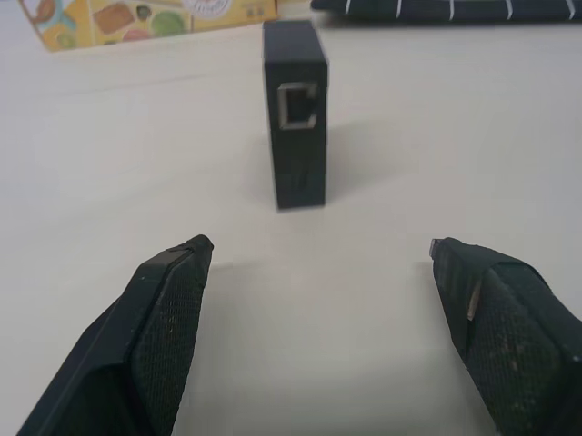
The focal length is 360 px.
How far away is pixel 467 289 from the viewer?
0.078 metres

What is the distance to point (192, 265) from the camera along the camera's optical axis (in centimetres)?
8.6

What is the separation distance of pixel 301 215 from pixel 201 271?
0.051 metres

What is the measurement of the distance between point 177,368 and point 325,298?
4.6cm

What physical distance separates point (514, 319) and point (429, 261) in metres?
0.049

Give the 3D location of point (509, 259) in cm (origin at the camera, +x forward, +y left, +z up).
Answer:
(7.6, -4.7, -0.9)

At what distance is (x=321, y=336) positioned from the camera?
9.5 centimetres

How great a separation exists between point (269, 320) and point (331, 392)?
25 mm

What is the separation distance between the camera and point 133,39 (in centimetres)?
29.9

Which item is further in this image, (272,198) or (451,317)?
(272,198)

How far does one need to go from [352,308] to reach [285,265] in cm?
2.5

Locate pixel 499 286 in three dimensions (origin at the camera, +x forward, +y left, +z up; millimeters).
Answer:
(68, -40, -13)

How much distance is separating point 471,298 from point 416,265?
0.034 meters

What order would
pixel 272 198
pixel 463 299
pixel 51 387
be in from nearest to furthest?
1. pixel 51 387
2. pixel 463 299
3. pixel 272 198

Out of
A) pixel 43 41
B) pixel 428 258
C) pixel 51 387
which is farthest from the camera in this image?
pixel 43 41

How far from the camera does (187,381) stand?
7.9 centimetres

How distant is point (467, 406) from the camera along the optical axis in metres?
0.077

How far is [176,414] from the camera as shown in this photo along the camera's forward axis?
0.073m

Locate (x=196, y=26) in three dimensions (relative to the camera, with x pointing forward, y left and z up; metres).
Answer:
(0.300, 0.080, 0.163)

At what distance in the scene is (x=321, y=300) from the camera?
10.4 centimetres

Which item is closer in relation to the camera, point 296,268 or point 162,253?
point 162,253

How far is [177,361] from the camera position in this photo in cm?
7.2

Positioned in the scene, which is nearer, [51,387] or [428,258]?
[51,387]
